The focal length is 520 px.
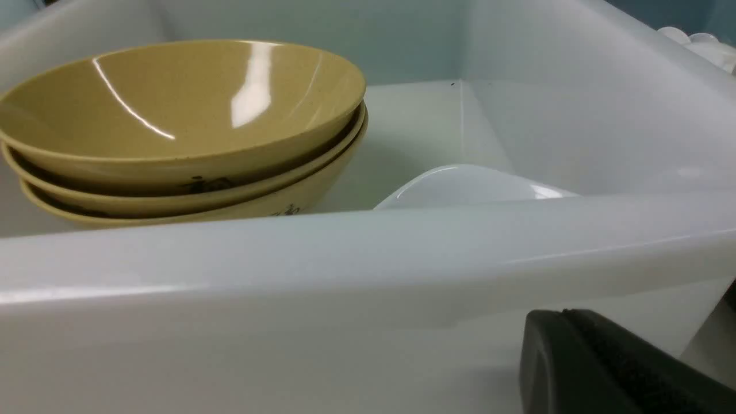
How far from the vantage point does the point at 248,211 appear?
0.888 ft

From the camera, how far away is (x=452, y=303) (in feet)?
0.44

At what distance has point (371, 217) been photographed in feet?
0.47

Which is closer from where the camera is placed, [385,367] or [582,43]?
[385,367]

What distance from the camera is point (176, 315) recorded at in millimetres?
128

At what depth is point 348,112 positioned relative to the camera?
0.29m

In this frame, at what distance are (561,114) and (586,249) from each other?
22.4cm

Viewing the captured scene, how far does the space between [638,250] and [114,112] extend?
0.35 m

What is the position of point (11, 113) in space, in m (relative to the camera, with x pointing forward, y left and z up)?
(0.290, 0.200, 0.056)

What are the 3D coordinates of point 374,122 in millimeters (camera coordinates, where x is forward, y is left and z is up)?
(530, -4, 93)

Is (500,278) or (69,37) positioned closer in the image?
(500,278)

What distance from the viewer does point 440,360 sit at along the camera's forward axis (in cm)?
15.2

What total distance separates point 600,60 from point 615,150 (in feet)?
0.18

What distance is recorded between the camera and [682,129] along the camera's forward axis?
0.21 meters

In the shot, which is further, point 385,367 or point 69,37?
point 69,37

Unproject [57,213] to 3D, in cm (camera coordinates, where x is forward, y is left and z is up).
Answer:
(26.8, 16.1, 0.0)

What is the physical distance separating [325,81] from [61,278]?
0.871 ft

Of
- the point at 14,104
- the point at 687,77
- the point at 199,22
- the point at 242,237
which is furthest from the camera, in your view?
the point at 199,22

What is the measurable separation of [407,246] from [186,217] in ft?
0.53

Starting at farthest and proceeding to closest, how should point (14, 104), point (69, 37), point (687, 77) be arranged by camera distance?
point (69, 37)
point (14, 104)
point (687, 77)

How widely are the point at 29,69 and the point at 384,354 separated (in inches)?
12.90

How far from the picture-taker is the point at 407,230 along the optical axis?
14.1 cm

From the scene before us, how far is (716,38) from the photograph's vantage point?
55.1 cm
